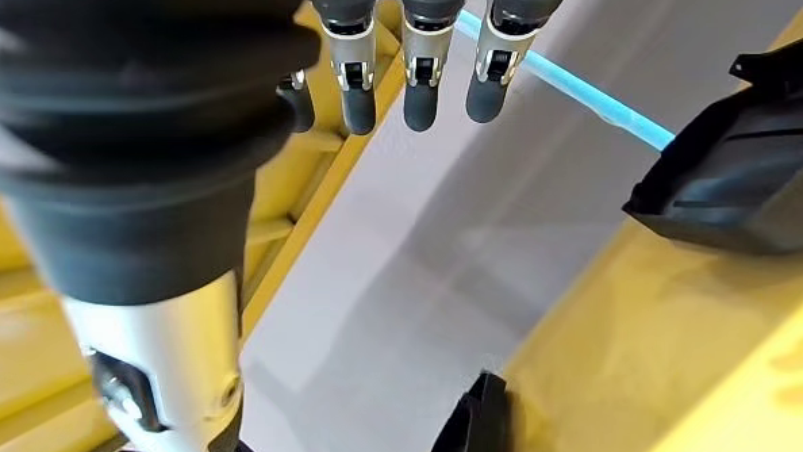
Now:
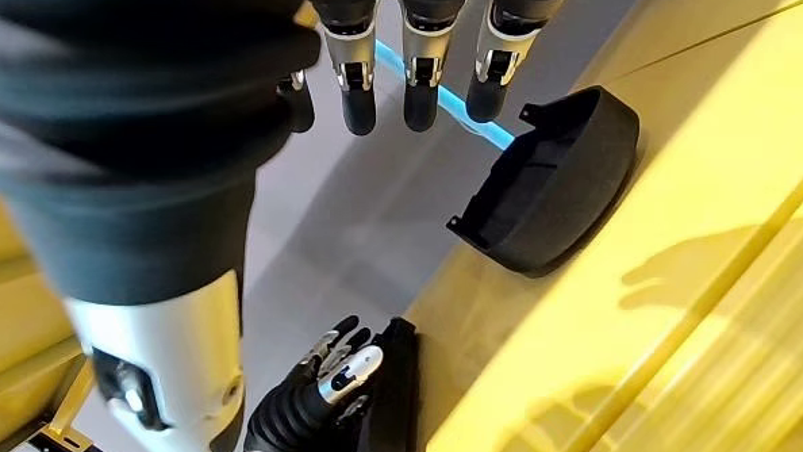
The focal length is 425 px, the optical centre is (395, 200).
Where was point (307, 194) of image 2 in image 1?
[422, 193]
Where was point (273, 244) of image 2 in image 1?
[387, 245]
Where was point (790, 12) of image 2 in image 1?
out of view
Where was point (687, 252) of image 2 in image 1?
out of view
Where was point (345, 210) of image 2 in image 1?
[462, 211]
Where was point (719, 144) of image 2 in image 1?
out of view
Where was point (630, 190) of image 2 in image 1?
out of view
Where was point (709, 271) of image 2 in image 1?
out of view
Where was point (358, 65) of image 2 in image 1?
on the gripper
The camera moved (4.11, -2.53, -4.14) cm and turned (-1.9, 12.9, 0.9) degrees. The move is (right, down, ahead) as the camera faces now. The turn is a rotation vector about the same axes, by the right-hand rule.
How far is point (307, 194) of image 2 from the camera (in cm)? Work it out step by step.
Match in image 1: (422, 193)
Lens distortion: small
With the camera's turn undone = (422, 193) rotated by (1.9, -12.9, -0.9) degrees = (325, 179)
Shift in x = 325 - 307 = 18 px
Pixels from centre = 325 - 395 = -70 px
Depth = (focal length * move right - pixels from centre * move ahead) / shift = (425 * 4.11 - (-70) * (-4.14)) / 18 = (1746.75 - 289.8) / 18 = 1456.95 / 18 = 80.9 cm
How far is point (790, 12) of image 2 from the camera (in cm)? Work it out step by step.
Match in image 1: out of view, so can't triangulate
Estimated depth: about 19.5 cm
